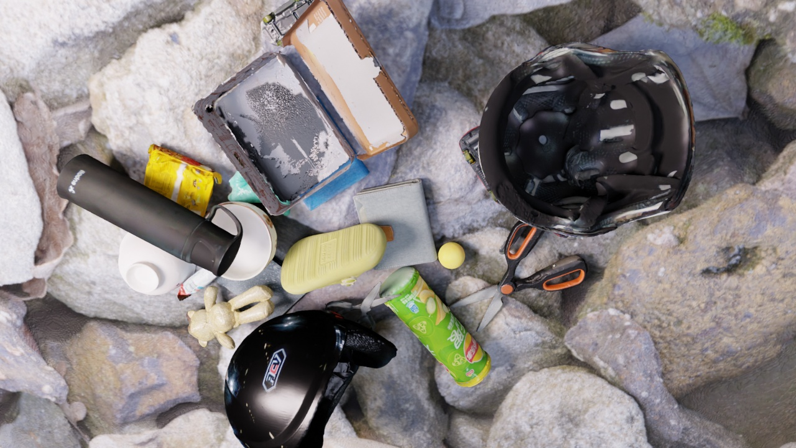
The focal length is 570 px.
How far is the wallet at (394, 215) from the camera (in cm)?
84.8
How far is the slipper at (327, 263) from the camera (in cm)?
83.8
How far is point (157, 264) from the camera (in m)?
0.834
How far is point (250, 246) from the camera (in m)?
0.798
